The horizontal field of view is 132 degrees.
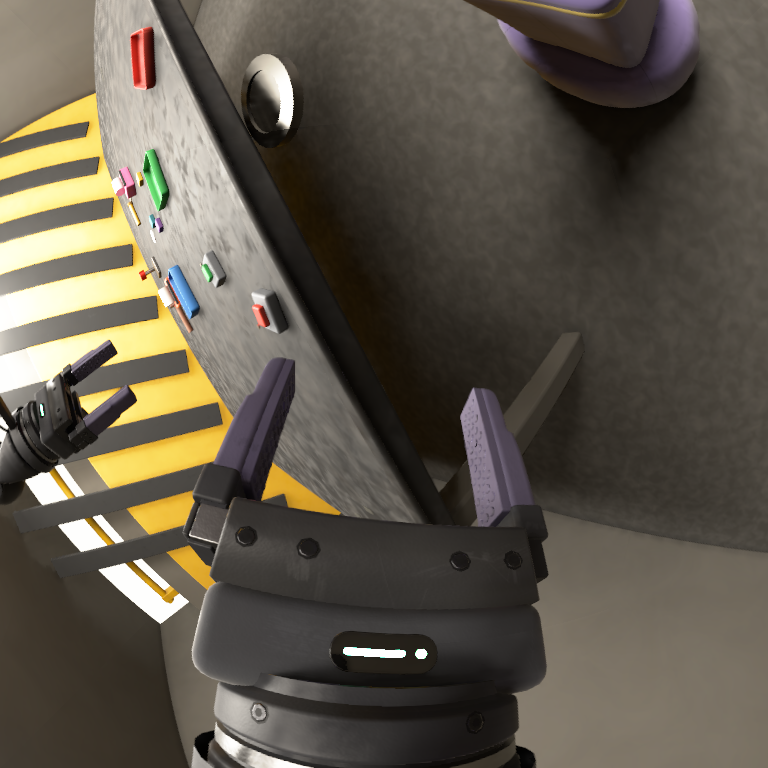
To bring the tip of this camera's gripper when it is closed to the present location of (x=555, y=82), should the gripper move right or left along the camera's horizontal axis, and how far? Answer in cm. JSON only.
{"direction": "right", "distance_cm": 34.5}

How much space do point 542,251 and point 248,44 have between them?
5.678 feet

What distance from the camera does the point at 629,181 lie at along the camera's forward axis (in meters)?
0.534

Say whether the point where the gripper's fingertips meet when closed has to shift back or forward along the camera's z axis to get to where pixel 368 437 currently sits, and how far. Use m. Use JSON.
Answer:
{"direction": "forward", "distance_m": 0.243}

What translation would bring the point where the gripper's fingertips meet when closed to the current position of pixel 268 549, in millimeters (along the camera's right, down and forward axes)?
(-22, 31, -73)

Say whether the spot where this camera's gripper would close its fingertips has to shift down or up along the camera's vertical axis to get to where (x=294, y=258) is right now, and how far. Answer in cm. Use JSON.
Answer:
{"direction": "up", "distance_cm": 13.3}

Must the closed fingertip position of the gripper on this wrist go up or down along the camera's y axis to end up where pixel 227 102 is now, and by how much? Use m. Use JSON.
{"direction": "up", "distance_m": 0.327}

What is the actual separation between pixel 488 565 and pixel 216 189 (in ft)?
1.380

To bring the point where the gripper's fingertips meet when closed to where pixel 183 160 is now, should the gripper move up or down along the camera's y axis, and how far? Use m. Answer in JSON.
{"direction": "up", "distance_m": 0.311}

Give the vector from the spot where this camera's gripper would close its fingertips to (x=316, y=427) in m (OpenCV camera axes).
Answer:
(-0.108, 0.067, 0.392)

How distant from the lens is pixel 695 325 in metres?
0.588

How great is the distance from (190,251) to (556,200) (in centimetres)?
87.5

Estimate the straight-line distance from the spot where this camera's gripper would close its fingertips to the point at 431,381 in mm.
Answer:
1463

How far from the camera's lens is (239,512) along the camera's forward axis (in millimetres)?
62

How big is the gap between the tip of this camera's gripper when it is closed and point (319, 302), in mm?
239

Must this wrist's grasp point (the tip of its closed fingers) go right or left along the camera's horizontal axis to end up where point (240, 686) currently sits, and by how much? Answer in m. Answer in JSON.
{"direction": "left", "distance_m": 0.024}

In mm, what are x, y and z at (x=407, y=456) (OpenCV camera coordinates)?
(30, 92, 416)

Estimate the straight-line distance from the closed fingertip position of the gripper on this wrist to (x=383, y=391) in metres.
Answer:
0.263

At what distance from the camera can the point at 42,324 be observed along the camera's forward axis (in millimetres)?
1067

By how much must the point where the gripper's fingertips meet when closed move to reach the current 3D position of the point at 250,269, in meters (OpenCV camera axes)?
(-0.158, -0.138, 0.228)
